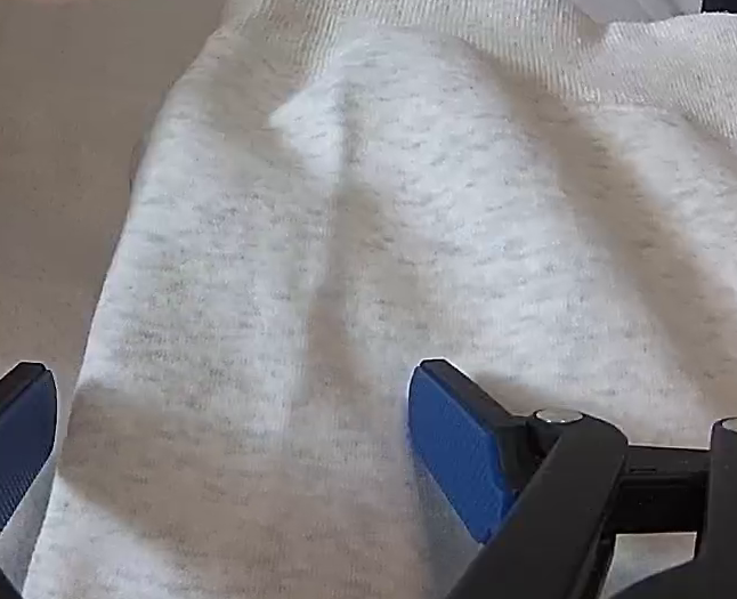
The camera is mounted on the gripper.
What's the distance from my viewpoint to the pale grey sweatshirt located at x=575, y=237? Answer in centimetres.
Roughly 18.4 centimetres from the viewpoint.
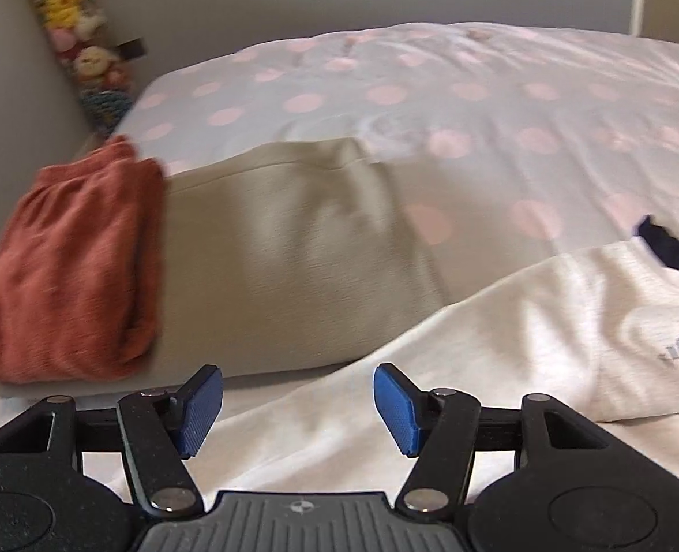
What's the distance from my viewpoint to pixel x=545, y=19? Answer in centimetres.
Roughly 150.1 centimetres from the viewpoint.
